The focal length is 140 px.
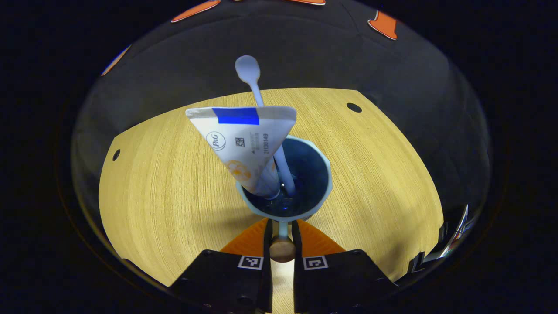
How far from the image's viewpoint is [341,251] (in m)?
0.068

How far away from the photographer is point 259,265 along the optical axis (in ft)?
0.185

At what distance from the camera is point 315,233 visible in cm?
9.8

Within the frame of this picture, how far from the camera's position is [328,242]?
81mm

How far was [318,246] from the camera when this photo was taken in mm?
78

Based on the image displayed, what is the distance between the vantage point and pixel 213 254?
0.061 m

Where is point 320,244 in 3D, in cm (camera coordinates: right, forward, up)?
(3.0, 8.0, -6.8)

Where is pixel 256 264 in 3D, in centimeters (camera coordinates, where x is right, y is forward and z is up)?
(-1.3, 5.7, -6.6)

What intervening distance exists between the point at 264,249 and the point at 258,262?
0.053ft

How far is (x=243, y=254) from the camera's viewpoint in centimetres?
6.9

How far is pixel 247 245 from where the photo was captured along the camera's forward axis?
79 mm

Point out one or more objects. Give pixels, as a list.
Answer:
- pale blue cup (304, 174)
- wooden table (165, 183)
- white toothpaste tube (246, 140)
- light blue toothbrush (253, 83)
